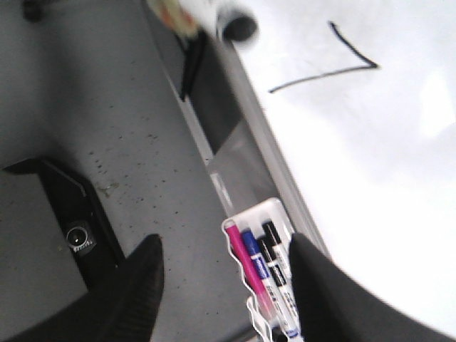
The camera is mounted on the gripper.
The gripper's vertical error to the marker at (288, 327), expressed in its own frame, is 27.1 centimeters down.
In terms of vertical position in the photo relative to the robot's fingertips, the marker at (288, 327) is further down.
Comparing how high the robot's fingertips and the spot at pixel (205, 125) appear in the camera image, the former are lower.
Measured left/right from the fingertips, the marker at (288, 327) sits 7.5 centimeters right.
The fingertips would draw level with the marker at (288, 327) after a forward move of 23.6 centimeters.
